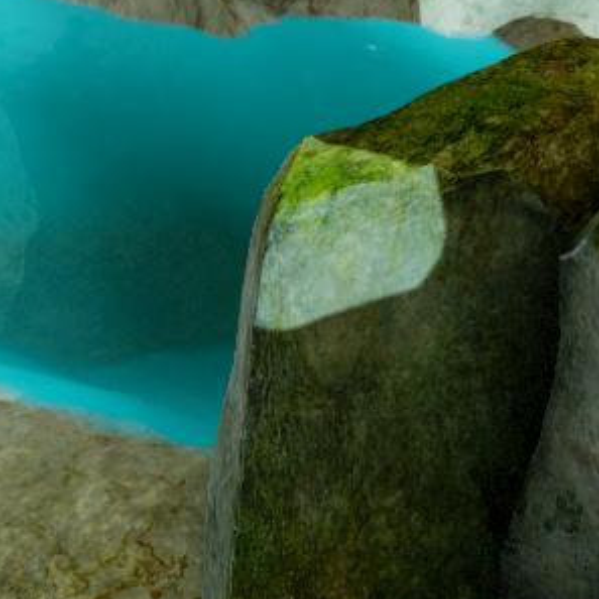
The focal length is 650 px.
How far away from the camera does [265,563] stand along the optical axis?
544cm

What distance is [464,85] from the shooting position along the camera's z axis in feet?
16.8

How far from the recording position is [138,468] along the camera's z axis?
869 cm

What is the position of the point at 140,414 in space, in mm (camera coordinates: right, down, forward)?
(-2298, 1733, 9908)

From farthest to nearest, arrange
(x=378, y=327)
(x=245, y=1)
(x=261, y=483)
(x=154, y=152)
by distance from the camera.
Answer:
(x=154, y=152), (x=245, y=1), (x=261, y=483), (x=378, y=327)

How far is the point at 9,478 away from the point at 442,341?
20.9 feet

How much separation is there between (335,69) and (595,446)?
1612cm

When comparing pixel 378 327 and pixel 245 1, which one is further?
pixel 245 1

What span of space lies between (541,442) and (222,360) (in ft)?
34.9

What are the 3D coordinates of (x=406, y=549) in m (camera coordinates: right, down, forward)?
(0.86, 1.98, 4.94)

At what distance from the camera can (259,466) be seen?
5438mm

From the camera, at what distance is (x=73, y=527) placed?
804 cm

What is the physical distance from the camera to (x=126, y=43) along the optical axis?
58.3ft

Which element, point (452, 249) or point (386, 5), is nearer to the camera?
point (452, 249)

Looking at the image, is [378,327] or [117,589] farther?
[117,589]

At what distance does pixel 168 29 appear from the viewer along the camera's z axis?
17.5m

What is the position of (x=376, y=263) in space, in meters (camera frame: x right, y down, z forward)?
(0.58, -0.26, 4.65)

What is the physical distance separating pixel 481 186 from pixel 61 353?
13586 mm

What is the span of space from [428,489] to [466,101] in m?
2.98

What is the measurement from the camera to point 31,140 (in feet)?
60.1

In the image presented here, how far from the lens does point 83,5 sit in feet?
58.7

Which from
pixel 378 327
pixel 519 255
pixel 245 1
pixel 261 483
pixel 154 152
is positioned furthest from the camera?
pixel 154 152

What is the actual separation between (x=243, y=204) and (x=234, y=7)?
16.3ft
